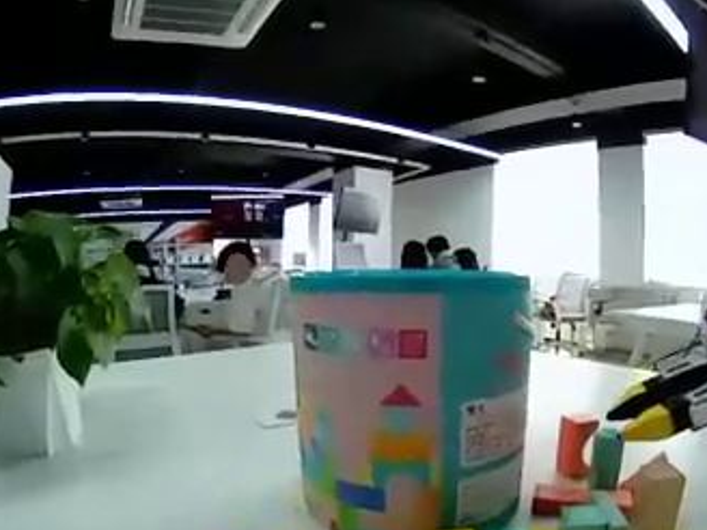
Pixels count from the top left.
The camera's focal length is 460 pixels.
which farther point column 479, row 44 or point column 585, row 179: point column 585, row 179
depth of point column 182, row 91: 3.75 m
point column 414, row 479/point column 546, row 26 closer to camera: point column 414, row 479
